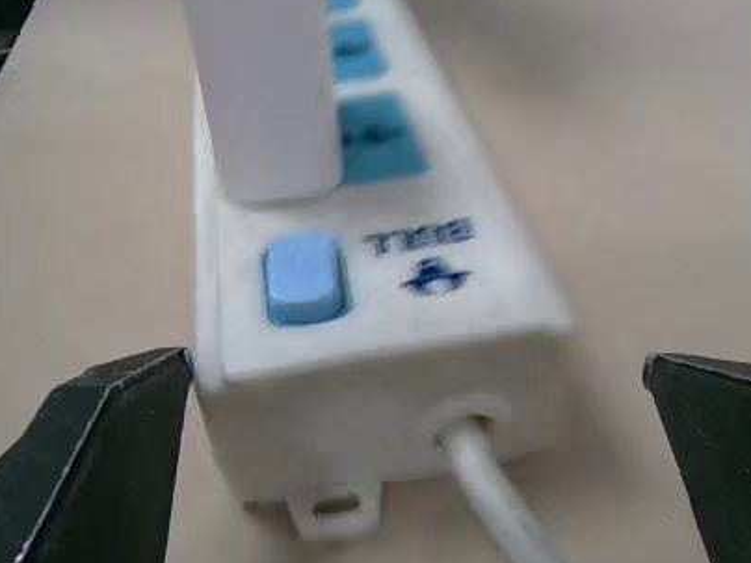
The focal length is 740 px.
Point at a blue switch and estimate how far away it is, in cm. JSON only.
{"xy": [300, 264], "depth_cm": 11.1}
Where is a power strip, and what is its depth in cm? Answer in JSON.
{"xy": [383, 311], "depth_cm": 10.7}
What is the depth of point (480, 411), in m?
0.112
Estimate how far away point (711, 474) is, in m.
0.088
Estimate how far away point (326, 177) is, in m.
0.128
